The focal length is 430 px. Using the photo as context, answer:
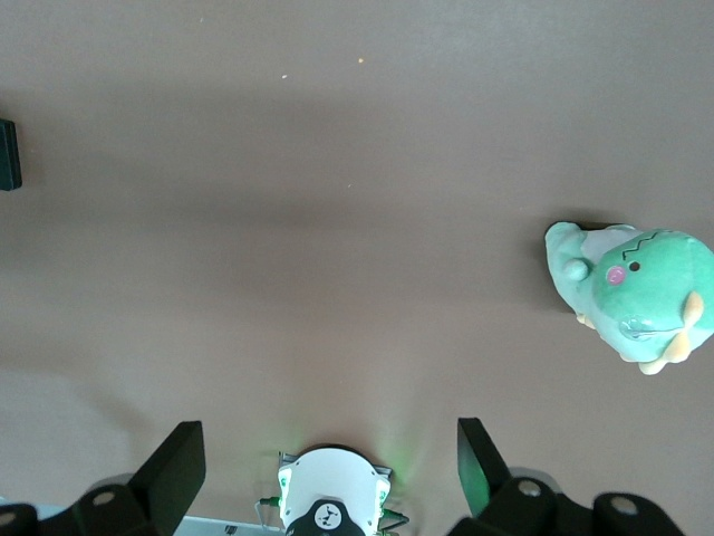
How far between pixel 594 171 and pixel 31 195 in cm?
68.2

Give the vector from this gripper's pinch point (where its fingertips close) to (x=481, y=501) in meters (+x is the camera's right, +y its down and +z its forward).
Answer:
(0.045, 0.005, -0.044)

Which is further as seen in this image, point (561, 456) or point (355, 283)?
point (561, 456)

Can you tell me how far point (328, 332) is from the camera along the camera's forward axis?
0.604 metres

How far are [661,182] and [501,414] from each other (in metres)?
0.381

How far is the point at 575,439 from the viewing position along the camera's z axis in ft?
2.175

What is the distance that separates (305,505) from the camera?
63.2cm

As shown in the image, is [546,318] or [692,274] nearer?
[692,274]

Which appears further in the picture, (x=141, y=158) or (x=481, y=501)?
(x=141, y=158)

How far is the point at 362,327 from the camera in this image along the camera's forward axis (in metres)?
0.597

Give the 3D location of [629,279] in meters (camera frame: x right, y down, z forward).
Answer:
(0.236, 0.009, 0.374)

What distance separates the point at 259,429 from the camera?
2.285 ft

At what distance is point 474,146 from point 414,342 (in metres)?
0.272

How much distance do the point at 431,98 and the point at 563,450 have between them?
0.570 m

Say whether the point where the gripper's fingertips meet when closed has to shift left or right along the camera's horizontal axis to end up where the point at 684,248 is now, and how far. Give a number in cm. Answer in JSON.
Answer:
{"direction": "right", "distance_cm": 28.2}

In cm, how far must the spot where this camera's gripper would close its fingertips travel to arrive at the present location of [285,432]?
58.1

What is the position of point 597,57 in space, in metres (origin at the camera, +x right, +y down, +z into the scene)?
(0.242, -0.216, 0.434)

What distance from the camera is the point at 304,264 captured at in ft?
1.836

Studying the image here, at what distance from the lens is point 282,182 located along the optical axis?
51.4 cm

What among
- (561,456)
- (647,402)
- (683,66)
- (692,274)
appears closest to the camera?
(692,274)

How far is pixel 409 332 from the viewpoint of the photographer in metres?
0.596

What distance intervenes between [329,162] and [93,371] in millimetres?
501

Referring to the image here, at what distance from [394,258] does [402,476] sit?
0.404m

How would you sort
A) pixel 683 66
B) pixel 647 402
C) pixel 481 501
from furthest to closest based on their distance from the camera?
pixel 647 402 → pixel 683 66 → pixel 481 501

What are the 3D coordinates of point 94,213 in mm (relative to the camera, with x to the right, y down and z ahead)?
(-339, -71, 547)

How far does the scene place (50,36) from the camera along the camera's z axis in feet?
1.502

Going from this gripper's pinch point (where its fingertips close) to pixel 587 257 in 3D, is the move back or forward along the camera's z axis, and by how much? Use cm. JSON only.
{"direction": "forward", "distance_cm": 28.0}
